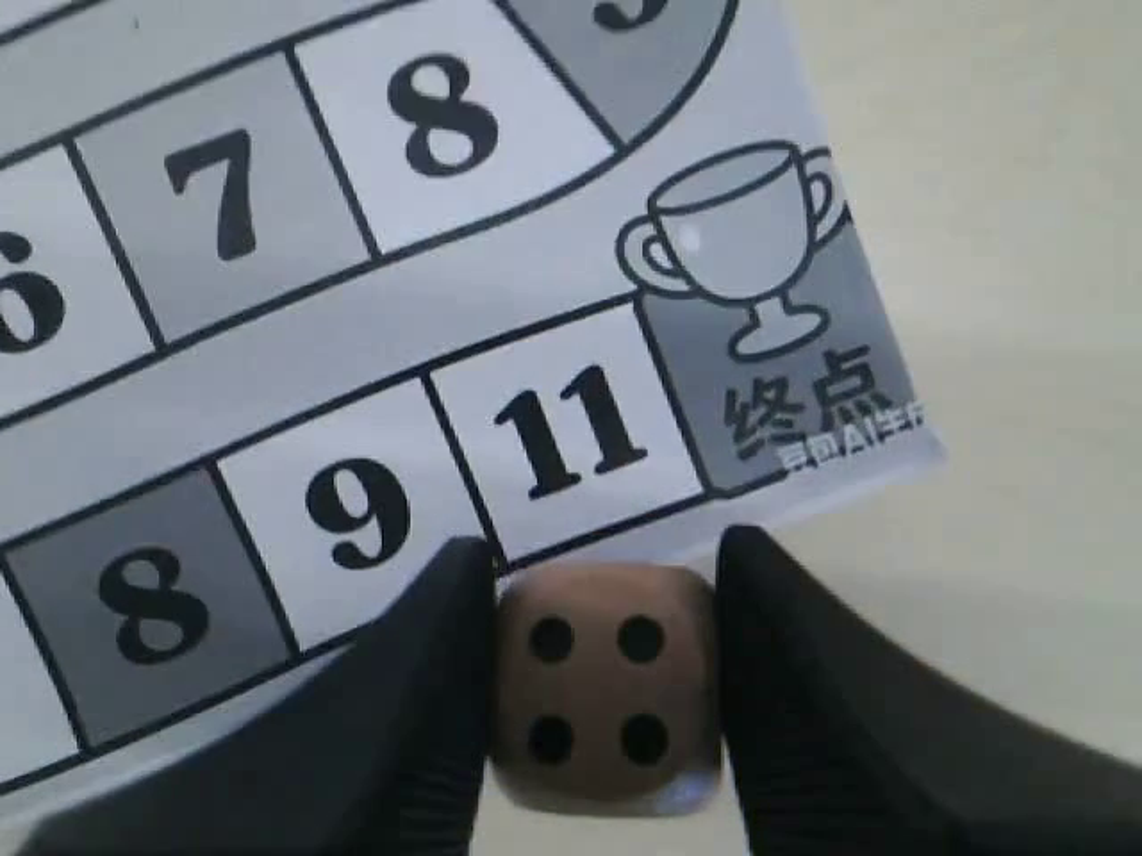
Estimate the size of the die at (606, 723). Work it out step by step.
Real span ≈ 3.0 cm
Edges: (606, 564), (606, 815)
Span in the image = 815 − 564 = 251 px
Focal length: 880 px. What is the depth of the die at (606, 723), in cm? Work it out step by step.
Depth = focal length × real span / span in the image = 880 × 3.0 / 251 = 10.5 cm
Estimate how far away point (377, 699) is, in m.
0.076
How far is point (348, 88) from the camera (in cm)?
17.4
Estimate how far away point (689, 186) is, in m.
0.180
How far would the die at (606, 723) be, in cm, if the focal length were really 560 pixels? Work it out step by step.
Depth = focal length × real span / span in the image = 560 × 3.0 / 251 = 6.7 cm
